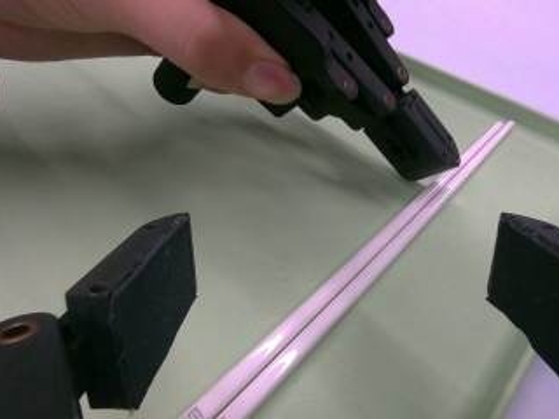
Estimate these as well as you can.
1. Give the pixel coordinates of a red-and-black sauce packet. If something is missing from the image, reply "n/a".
n/a
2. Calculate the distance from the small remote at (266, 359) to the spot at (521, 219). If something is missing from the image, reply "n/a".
n/a
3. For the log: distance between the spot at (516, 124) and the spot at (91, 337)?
23.2 cm.
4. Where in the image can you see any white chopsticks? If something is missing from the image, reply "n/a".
(350, 280)
